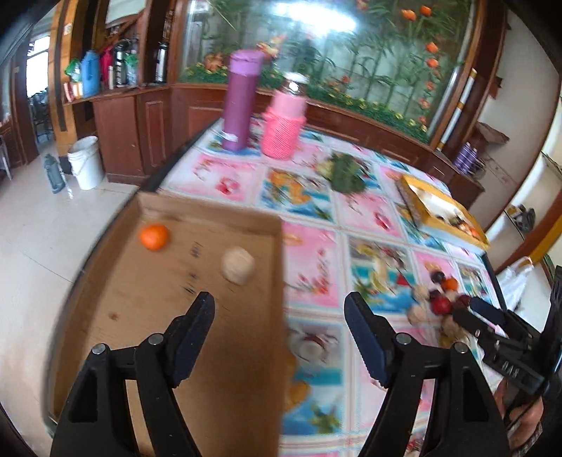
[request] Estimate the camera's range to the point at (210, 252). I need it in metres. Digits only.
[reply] 0.25
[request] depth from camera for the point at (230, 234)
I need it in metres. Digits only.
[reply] 0.28
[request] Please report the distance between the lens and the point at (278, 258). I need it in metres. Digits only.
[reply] 0.25
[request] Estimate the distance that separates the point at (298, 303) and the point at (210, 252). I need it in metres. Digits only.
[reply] 0.12
